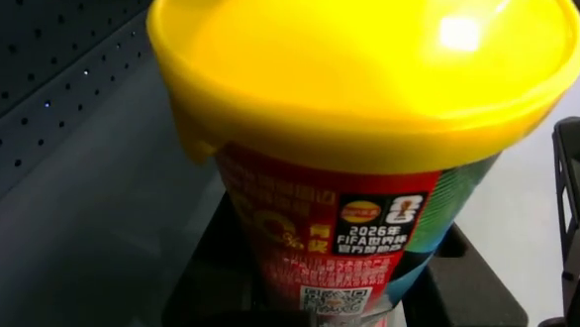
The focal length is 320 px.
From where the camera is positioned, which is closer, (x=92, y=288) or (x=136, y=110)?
(x=92, y=288)

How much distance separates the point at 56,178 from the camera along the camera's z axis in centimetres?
26.9

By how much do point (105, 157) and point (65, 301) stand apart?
12.1 centimetres

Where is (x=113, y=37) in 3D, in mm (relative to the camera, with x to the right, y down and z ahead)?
(-174, -124, 326)

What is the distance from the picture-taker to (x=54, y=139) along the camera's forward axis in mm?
287

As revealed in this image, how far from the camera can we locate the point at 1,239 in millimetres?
236

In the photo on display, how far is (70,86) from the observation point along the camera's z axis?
292 mm

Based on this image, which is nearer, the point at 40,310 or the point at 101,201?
the point at 40,310

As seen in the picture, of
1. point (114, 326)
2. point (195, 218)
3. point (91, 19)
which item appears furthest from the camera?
point (91, 19)

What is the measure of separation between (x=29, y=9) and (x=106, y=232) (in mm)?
174

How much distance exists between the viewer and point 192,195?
0.263 metres

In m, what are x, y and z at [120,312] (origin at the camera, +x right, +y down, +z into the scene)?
(-0.112, 0.098, 0.213)

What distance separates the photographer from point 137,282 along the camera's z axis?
22.3cm

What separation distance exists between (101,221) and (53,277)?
0.151 ft

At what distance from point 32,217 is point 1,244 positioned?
2.4 centimetres

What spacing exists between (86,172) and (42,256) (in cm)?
7.3

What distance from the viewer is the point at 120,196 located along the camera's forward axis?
26.1 centimetres

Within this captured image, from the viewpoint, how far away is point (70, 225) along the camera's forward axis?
0.801 ft

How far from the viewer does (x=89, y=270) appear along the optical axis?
0.746 feet

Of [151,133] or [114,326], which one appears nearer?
[114,326]

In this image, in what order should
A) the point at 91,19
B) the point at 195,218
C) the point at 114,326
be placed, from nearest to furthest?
the point at 114,326, the point at 195,218, the point at 91,19

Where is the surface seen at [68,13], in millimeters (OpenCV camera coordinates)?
(-183, -124, 276)

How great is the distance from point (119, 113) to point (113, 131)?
0.087 feet
